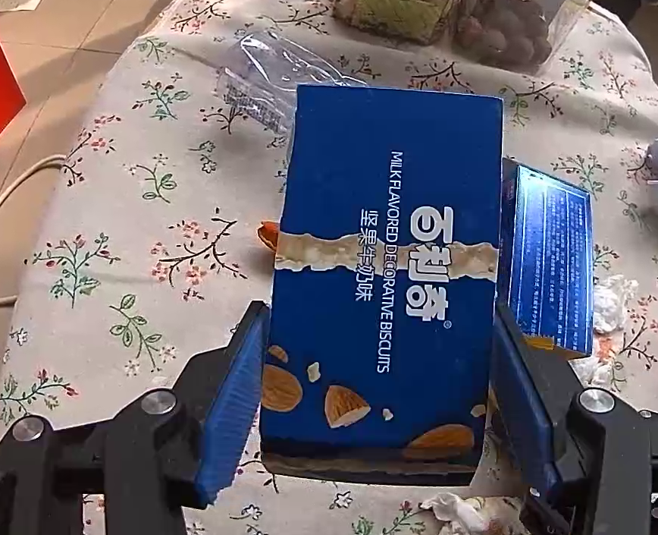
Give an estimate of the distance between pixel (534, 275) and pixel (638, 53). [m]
Estimated: 0.365 meters.
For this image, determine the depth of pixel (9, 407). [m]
0.206 meters.
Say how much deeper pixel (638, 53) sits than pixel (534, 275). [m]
About 0.158 meters.
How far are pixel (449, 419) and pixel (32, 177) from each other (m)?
0.621 meters
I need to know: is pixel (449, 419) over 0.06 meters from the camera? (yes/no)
Yes.
